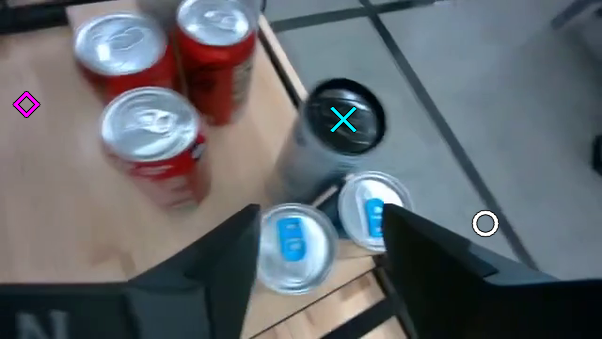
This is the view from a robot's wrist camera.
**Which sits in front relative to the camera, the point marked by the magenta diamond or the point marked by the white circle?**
Of the point marked by the magenta diamond and the point marked by the white circle, the one in front from the camera's view is the point marked by the magenta diamond.

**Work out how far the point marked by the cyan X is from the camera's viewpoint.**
Seen from the camera, the point marked by the cyan X lies at a depth of 190 millimeters.

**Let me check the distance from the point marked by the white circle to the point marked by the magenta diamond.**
The segment joining the point marked by the white circle and the point marked by the magenta diamond has a length of 1613 millimeters.

